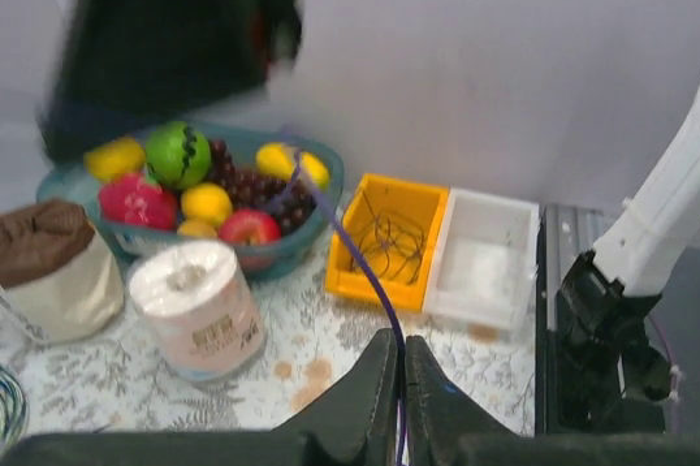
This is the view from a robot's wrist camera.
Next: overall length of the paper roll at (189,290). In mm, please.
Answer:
I'd put the paper roll at (189,290) at 146 millimetres.
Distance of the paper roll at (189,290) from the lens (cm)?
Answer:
Somewhere near 49.8 centimetres.
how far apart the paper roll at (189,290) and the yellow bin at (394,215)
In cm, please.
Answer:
Estimated: 31.8 centimetres.
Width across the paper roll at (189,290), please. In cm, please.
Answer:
My estimate is 10.1 centimetres.
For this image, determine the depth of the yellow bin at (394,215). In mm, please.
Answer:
Looks like 726 millimetres.
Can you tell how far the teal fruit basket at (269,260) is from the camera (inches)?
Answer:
I'd say 24.4 inches.
